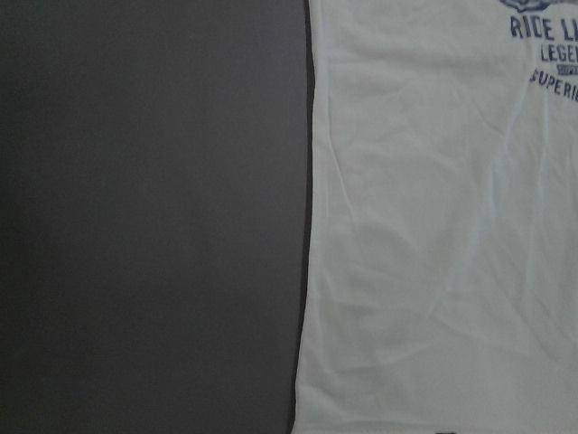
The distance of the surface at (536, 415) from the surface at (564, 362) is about 1.4in.
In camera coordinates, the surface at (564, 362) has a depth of 10.0in.
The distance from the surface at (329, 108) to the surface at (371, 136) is 1.2in.
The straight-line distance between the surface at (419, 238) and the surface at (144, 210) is 6.2in.
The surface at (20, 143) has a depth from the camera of 8.7in.
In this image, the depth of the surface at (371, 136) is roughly 10.0in.
